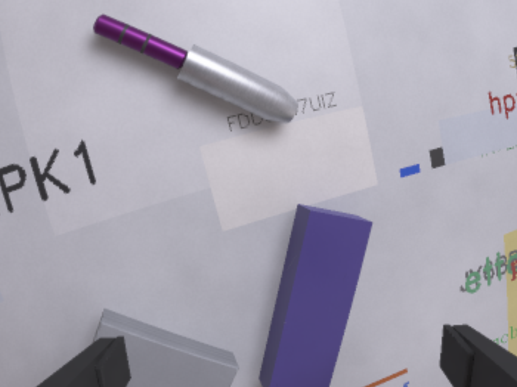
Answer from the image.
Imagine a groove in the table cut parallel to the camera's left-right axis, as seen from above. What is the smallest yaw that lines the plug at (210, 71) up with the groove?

25 degrees.

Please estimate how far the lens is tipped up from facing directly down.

15 degrees.

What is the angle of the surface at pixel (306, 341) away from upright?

90 degrees.

